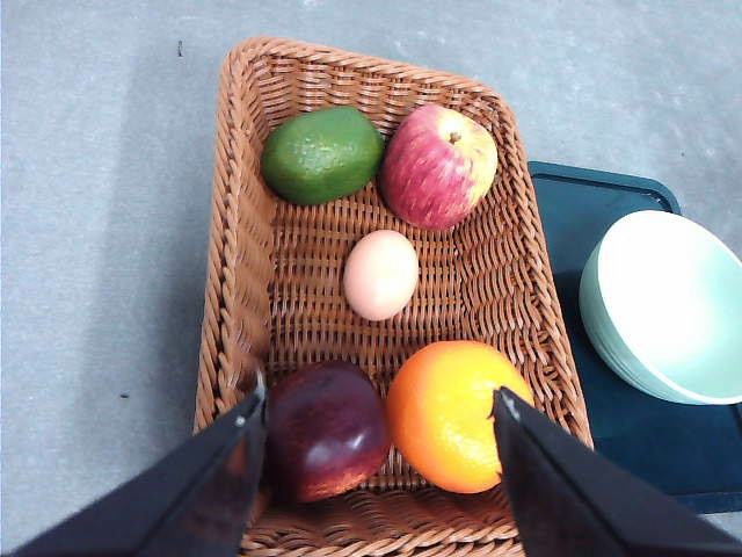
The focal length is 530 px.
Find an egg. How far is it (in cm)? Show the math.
Pixel: (383, 269)
Edge pixels: (380, 230), (380, 319)
Span in pixels = 319 - 230 = 89 px
Real span ~ 5.4 cm
Depth = focal length * real span / span in pixels = 530 * 5.4 / 89 = 32.2 cm
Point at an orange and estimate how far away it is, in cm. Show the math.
Pixel: (442, 391)
Edge pixels: (425, 478), (483, 344)
Span in pixels = sqrt((483 - 425)**2 + (478 - 344)**2) = 146 px
Real span ~ 7.4 cm
Depth = focal length * real span / span in pixels = 530 * 7.4 / 146 = 26.9 cm
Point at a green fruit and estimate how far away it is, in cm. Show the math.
Pixel: (322, 153)
Edge pixels: (264, 173), (380, 137)
Span in pixels = sqrt((380 - 264)**2 + (173 - 137)**2) = 121 px
Real span ~ 7.6 cm
Depth = focal length * real span / span in pixels = 530 * 7.6 / 121 = 33.3 cm
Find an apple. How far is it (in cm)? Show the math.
Pixel: (438, 167)
Edge pixels: (410, 223), (464, 115)
Span in pixels = sqrt((464 - 410)**2 + (223 - 115)**2) = 121 px
Real span ~ 7.7 cm
Depth = focal length * real span / span in pixels = 530 * 7.7 / 121 = 33.7 cm
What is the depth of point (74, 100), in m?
0.34
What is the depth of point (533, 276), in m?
0.32
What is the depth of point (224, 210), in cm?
27.1
